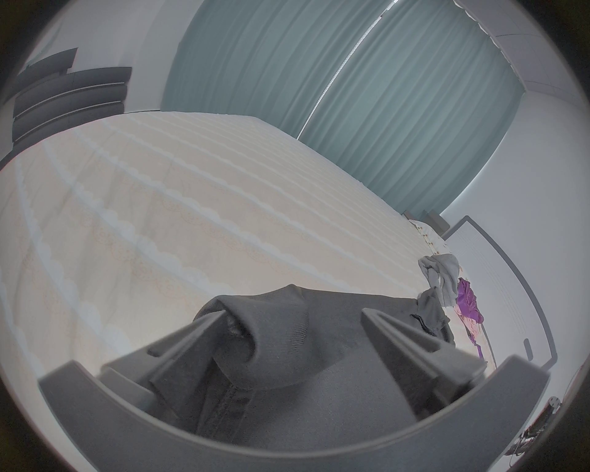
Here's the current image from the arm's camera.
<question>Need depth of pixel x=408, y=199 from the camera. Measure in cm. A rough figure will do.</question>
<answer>141 centimetres.</answer>
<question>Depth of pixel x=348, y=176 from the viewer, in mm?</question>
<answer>975 millimetres.</answer>
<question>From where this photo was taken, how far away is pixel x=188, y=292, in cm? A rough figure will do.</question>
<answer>11 centimetres.</answer>
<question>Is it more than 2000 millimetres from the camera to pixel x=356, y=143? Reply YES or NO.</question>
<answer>NO.</answer>
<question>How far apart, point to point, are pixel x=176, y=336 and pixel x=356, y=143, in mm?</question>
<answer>1528 millimetres.</answer>
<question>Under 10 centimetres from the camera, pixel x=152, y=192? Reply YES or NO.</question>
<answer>NO.</answer>
